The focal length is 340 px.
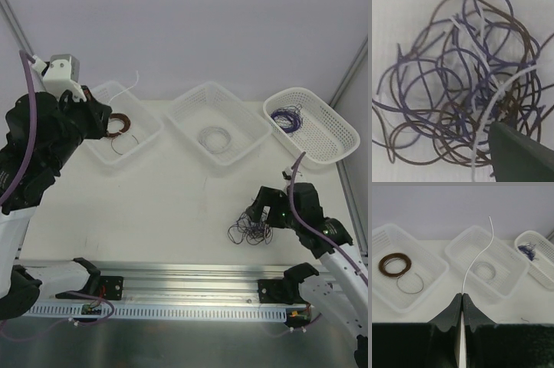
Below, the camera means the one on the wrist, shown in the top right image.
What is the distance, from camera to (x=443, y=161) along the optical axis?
0.942 feet

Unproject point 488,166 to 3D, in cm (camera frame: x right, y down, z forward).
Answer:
(2.0, 5.9, 28.1)

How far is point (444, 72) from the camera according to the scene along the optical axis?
0.28 meters

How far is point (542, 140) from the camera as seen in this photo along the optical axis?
27.1 centimetres

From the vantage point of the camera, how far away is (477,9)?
271 millimetres

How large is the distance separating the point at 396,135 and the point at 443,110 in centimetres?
5.0

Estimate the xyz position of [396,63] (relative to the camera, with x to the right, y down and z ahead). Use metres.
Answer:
(-0.056, -0.024, 0.286)

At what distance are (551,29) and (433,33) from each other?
8.8 cm

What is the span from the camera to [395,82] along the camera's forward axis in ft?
0.94

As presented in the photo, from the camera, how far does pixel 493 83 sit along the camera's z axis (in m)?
0.27

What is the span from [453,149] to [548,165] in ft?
0.61

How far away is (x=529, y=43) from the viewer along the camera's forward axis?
0.26 m

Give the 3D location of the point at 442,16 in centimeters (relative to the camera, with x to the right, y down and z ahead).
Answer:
(-1.6, -6.1, 27.6)

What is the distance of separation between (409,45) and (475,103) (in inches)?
2.89

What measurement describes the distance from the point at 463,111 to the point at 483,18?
0.241ft

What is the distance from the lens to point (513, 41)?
26.8 cm

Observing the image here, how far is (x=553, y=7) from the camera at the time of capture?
261 millimetres

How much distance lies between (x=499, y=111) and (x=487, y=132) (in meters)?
0.02
